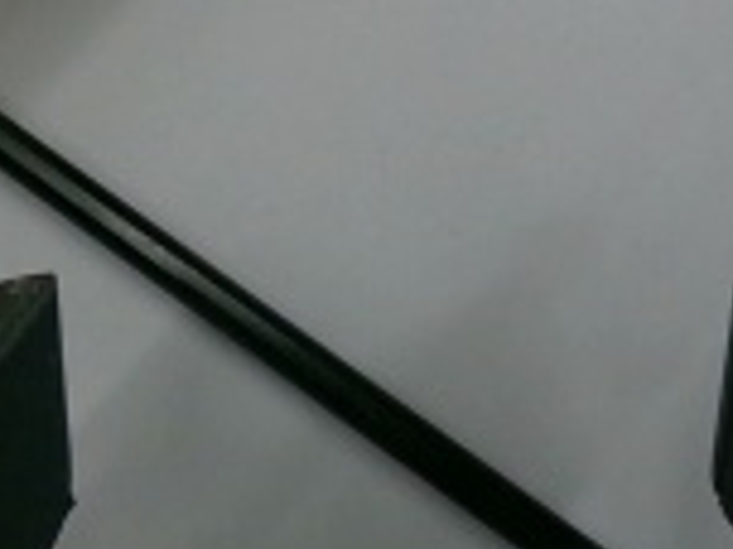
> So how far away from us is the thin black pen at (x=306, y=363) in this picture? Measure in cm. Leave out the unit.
12.2
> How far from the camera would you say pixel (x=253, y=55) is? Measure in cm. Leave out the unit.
12.9
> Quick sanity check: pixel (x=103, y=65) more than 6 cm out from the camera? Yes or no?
yes
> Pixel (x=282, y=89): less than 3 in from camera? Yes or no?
no
